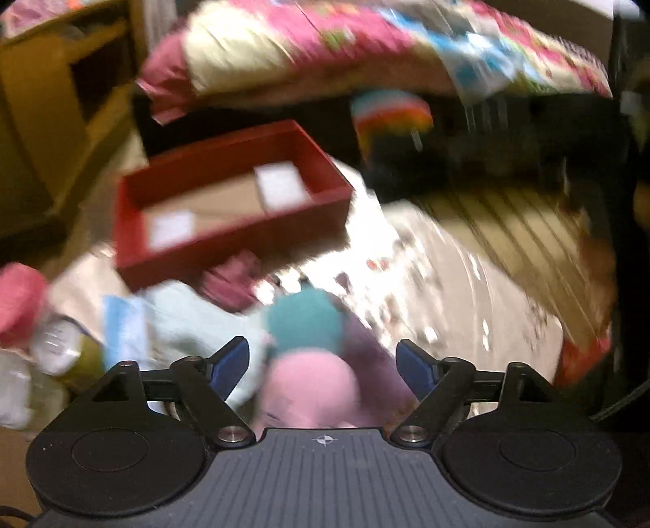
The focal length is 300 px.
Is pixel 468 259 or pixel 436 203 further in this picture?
pixel 436 203

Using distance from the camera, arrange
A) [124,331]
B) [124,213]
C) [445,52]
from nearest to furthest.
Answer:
[124,331]
[124,213]
[445,52]

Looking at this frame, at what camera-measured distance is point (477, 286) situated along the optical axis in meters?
0.366

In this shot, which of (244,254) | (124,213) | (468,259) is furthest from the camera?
(468,259)

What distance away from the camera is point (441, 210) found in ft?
2.785

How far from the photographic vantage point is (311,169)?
41.6 centimetres

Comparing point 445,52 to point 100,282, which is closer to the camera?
point 100,282

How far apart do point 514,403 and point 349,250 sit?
1.055 feet

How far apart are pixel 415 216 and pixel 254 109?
372 millimetres

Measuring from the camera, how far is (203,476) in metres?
0.046

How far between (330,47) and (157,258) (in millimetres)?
479

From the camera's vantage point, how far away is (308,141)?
401 mm

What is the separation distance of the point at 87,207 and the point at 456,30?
93.1cm

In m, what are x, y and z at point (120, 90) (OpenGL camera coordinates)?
(-1.007, 0.906, -1.031)

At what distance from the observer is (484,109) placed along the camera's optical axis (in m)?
0.646

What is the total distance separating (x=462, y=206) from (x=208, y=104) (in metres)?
0.769

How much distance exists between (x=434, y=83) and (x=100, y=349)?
0.764 metres

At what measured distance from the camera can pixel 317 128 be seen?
60.2cm

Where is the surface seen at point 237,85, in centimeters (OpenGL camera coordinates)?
(-15.8, 34.2, -45.6)

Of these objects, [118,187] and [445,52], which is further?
[445,52]

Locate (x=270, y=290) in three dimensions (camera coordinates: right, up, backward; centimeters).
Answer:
(-6.1, -1.8, -33.9)

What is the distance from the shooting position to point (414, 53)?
49.4 centimetres

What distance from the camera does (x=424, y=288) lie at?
35.5 centimetres
